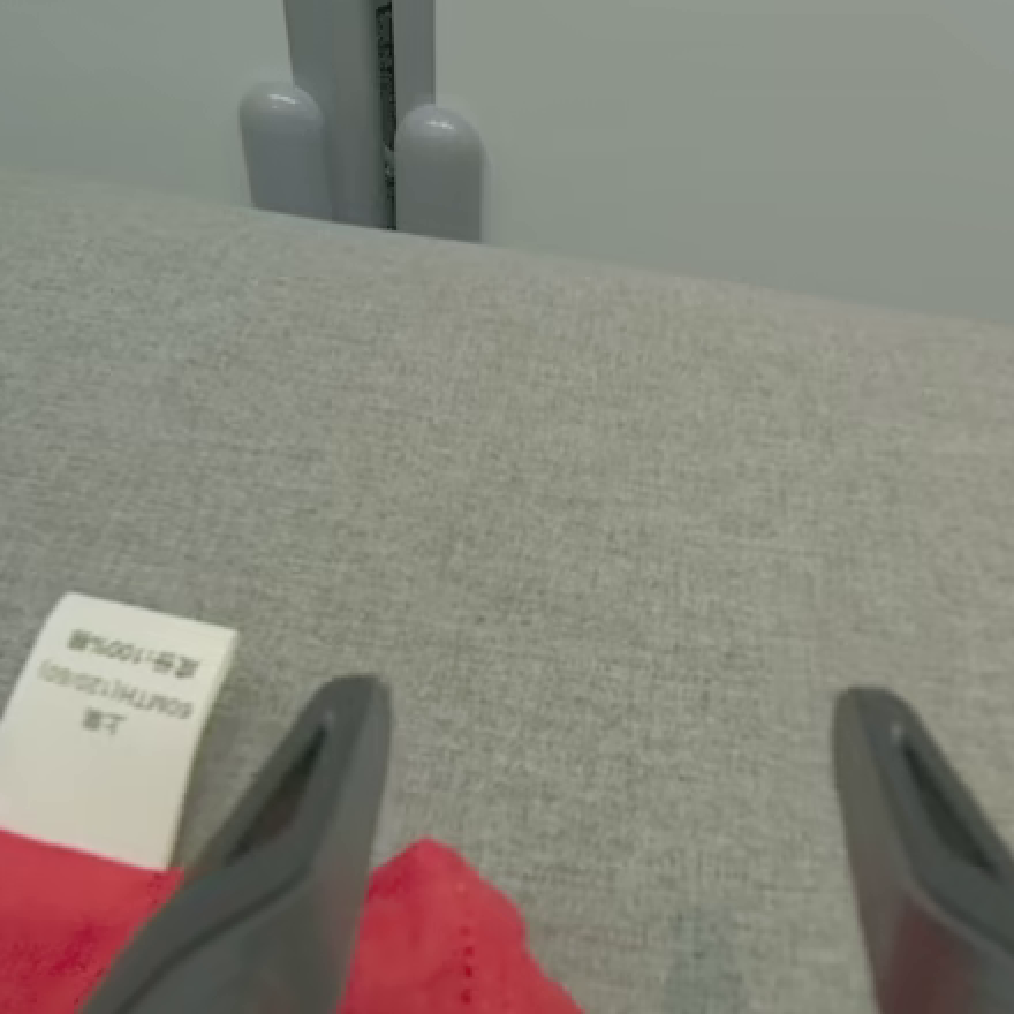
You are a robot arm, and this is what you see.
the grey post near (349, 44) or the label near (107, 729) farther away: grey post
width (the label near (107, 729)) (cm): 2.4
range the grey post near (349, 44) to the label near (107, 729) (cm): 43.6
